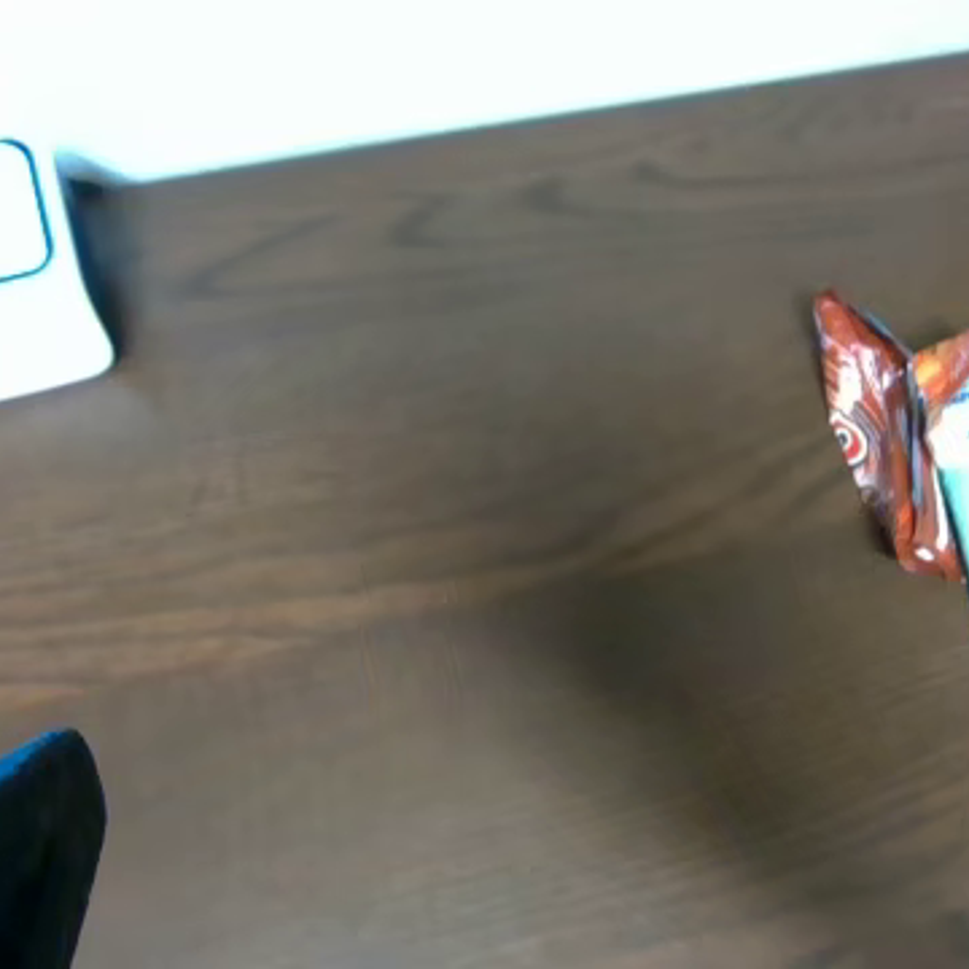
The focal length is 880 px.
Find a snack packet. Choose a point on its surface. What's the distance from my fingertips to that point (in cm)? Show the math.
Where the fingertips would meet: pixel (520, 801), depth ≈ 9.5 cm
Snack packet: pixel (868, 380), depth ≈ 46.9 cm
Ahead = object depth - fingertip depth = 46.9 - 9.5 = 37.4 cm
Right of the fingertips ≈ 18.6 cm
Down from the fingertips ≈ -8.9 cm
Distance = sqrt(ahead^2 + right^2 + down^2) = sqrt(37.4^2 + 18.6^2 + (-8.9)^2) = 42.7 cm
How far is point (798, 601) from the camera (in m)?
0.43
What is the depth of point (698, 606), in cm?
42.6
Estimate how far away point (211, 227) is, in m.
0.56
